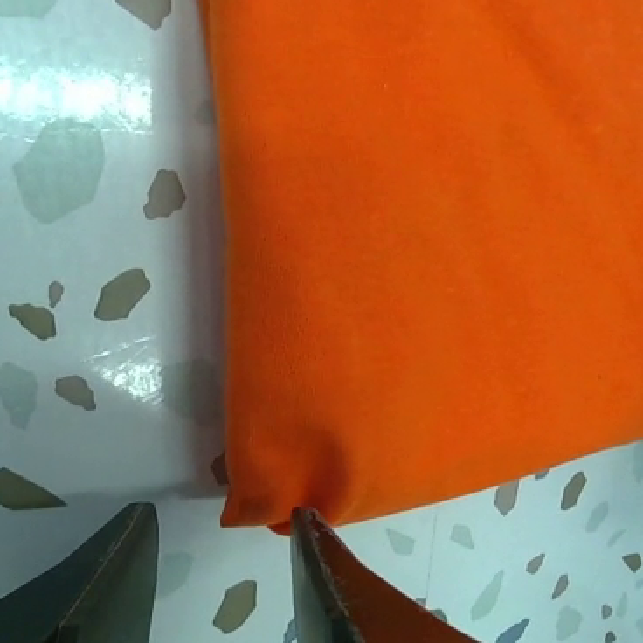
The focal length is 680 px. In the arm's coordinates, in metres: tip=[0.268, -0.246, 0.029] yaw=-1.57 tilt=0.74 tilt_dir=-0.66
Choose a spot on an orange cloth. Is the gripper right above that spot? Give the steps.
Orange cloth: pixel (483, 179)
Going straight down, the gripper lands at: (181, 486)
Offset right in the image: about 0.075 m
Offset up in the image: about 0.073 m
Image right, in the arm's axes = (cos(yaw), sin(yaw)) = (cos(-1.57), sin(-1.57)) = (0.001, -1.000)
Image up, in the arm's axes = (-sin(yaw), cos(yaw)) = (1.000, 0.001)
Move = offset right * image right + offset up * image up = 0.075 * (0.001, -1.000) + 0.073 * (1.000, 0.001) = (0.073, -0.075) m
Target = tip + move = (0.268, -0.246) + (0.073, -0.075) = (0.341, -0.321) m
Length of the move = sqrt(0.073^2 + (-0.075)^2) = 0.105 m
Lined up (within 0.02 m)? 0.105 >= 0.02, so no
